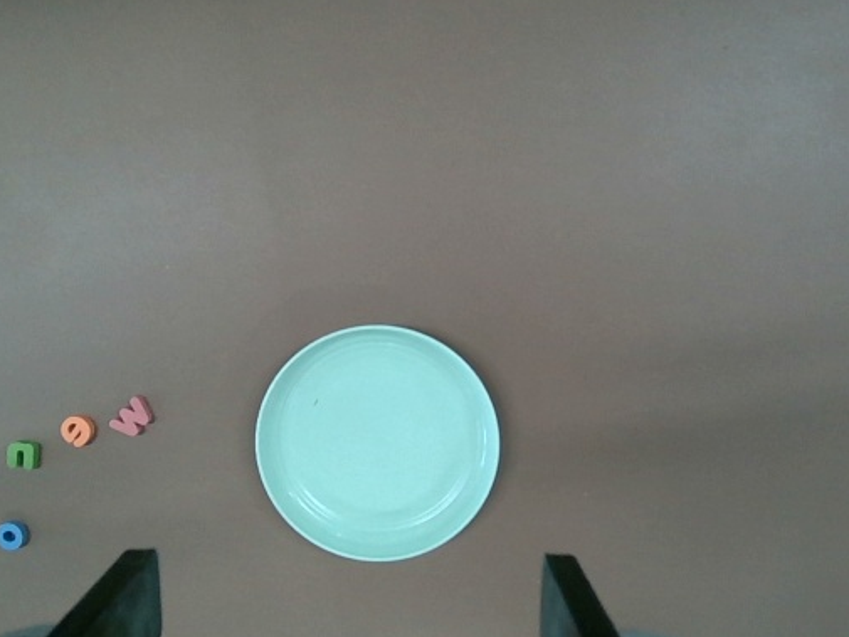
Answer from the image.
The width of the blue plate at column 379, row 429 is 19.8 centimeters.
